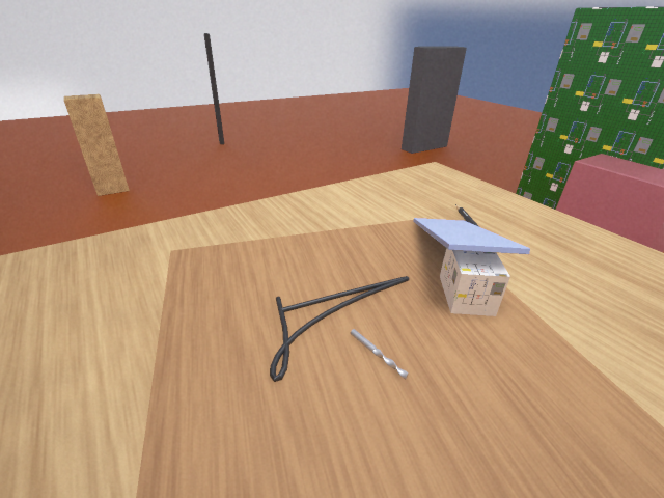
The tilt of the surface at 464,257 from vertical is 90 degrees.
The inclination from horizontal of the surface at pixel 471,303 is 90 degrees.
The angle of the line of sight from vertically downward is 58 degrees.
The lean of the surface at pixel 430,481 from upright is 90 degrees.
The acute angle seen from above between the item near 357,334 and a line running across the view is 49 degrees.
